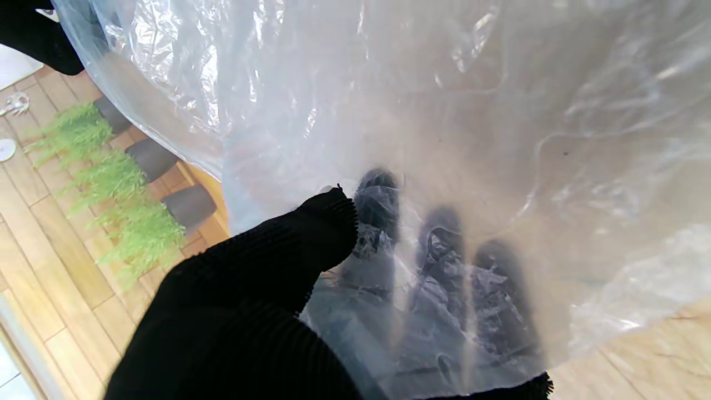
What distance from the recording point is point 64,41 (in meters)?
0.171

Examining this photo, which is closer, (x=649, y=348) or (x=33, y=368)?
(x=649, y=348)

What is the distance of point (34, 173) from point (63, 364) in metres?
0.226

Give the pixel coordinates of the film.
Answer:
(445, 111)

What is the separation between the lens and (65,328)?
326mm

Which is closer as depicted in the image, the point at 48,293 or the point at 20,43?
the point at 20,43

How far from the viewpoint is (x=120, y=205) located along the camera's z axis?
1.197 feet

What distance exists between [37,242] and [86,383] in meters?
0.168

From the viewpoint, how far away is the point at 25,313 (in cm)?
32.3

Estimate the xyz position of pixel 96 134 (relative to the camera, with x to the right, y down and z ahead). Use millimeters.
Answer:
(-320, -97, 384)

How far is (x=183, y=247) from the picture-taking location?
36.5 centimetres

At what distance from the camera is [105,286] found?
0.341m

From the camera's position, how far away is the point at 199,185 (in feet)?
1.265

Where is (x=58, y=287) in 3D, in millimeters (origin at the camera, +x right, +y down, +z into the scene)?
(-323, 86, 334)

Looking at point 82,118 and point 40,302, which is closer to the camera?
point 40,302

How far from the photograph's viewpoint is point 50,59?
17.2cm

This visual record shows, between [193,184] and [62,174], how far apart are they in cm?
15.3

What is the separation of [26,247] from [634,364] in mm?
559
